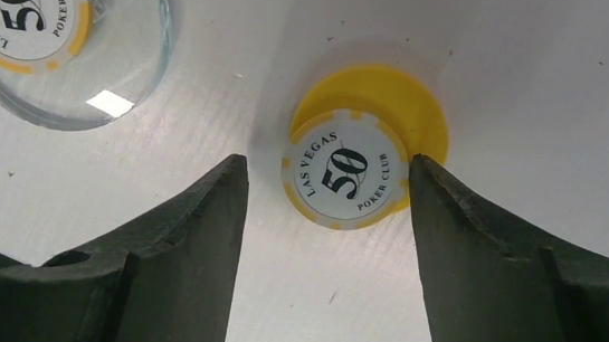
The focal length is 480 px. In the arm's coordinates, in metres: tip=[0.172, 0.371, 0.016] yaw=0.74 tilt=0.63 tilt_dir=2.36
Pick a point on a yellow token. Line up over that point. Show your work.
Yellow token: at (348, 164)
Going straight down, the gripper lands at: (328, 163)
Gap right in the picture ≈ 0.006 m
Gap up in the picture ≈ 0.001 m
Picture right, in the arm's axes = (cos(yaw), sin(yaw)) = (cos(0.74), sin(0.74)) = (0.738, 0.674)
Picture up, in the arm's axes = (-sin(yaw), cos(yaw)) = (-0.674, 0.738)
Move = gap right · picture right + gap up · picture up = 0.006 · (0.738, 0.674) + 0.001 · (-0.674, 0.738) = (0.004, 0.005) m
Goal = tip + move = (0.172, 0.371) + (0.004, 0.005) = (0.176, 0.376) m
Distance to move = √(0.004² + 0.005²) = 0.006 m
Lined up to begin with (within 0.02 m)? 0.006 < 0.02, so yes
